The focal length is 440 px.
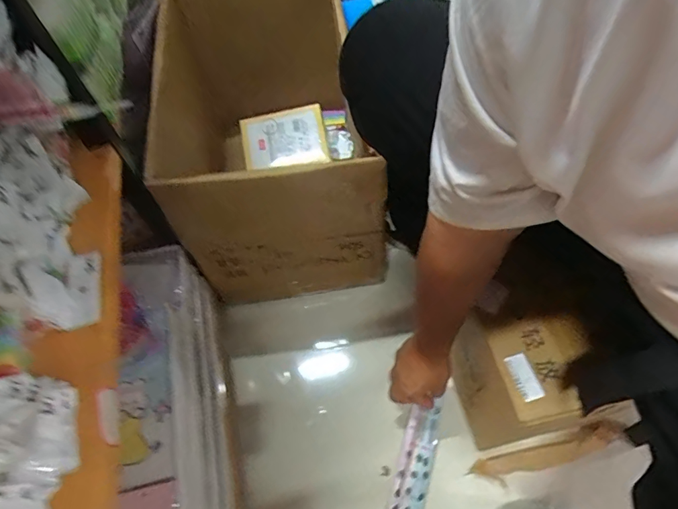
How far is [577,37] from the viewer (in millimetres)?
231

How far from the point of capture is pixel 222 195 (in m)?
0.592

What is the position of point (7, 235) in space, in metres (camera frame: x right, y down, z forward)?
(-0.283, -0.016, 0.378)

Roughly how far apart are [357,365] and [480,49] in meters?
0.610

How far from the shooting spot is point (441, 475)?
70.4cm

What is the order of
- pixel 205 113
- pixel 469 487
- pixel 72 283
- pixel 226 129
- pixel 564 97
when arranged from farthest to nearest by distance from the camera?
1. pixel 226 129
2. pixel 205 113
3. pixel 469 487
4. pixel 72 283
5. pixel 564 97

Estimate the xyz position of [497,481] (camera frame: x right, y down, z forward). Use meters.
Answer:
(0.249, 0.357, 0.695)

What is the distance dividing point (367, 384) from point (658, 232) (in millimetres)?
592

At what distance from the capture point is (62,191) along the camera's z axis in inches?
17.31

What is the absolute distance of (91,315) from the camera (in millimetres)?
409

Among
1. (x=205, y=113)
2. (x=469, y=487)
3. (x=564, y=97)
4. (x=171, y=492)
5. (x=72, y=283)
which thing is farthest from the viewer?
(x=205, y=113)

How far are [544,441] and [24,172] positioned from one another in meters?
0.767

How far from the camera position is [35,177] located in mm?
414

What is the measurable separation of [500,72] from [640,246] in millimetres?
138

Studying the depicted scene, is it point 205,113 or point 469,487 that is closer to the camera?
point 469,487

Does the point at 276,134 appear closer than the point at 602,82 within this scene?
No

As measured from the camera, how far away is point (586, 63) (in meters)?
0.238

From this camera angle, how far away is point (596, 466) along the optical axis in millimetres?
694

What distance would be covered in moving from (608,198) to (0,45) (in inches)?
18.77

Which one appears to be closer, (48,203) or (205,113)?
(48,203)

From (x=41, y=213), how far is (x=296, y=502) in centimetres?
55.3

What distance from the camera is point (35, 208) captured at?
426 millimetres

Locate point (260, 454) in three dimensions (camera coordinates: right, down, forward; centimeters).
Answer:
(-12.7, 32.5, 72.1)
